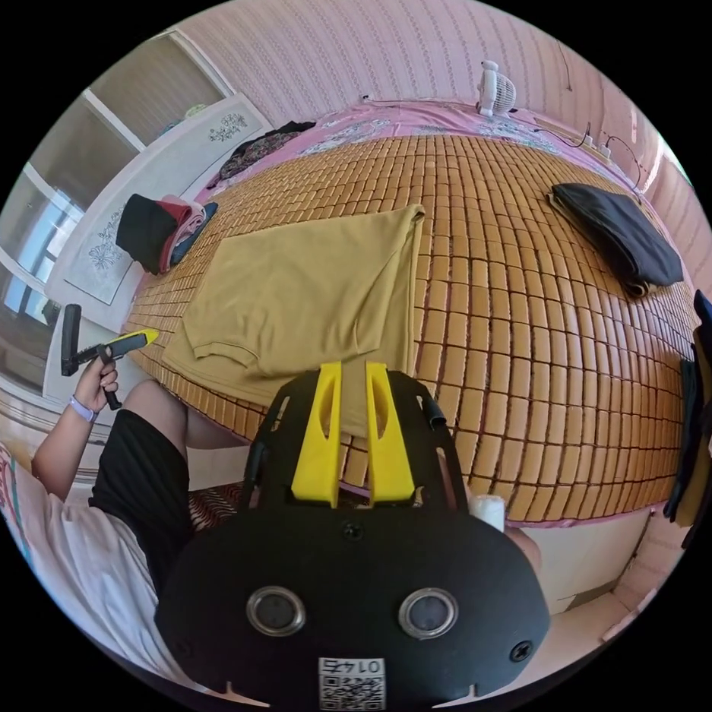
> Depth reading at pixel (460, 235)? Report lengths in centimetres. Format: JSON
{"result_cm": 22.9}
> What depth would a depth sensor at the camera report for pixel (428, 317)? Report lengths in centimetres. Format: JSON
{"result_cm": 20.8}
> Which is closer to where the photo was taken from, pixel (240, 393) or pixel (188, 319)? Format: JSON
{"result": "pixel (240, 393)"}
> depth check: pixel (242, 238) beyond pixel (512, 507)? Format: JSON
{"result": true}
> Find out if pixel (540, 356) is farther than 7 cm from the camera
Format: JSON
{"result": true}
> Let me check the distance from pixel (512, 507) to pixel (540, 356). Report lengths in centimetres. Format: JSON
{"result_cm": 14.4}
